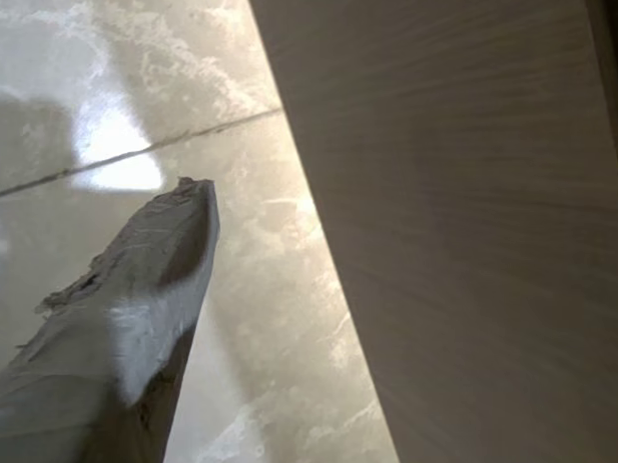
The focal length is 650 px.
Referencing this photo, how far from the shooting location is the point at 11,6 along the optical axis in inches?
18.03

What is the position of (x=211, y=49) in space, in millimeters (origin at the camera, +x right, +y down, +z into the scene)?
(-70, -135, 493)

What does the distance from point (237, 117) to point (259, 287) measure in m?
0.132

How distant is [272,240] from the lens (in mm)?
517

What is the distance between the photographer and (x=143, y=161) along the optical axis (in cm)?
48.6

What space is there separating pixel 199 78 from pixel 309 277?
174 mm

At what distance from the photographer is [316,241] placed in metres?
0.527

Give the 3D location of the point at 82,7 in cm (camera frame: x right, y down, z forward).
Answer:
(-15.3, -15.4, 46.9)

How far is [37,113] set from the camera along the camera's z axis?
0.467 meters

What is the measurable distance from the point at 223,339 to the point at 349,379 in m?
0.111

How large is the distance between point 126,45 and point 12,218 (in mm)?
143

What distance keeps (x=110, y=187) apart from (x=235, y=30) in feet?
0.485

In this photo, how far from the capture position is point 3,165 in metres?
0.465

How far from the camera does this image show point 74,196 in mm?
477

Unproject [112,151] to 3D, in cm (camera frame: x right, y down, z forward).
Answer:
(-13.7, -5.7, 48.1)

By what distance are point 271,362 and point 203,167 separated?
163mm

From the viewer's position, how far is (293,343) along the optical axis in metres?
0.530

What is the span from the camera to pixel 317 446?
0.545 meters
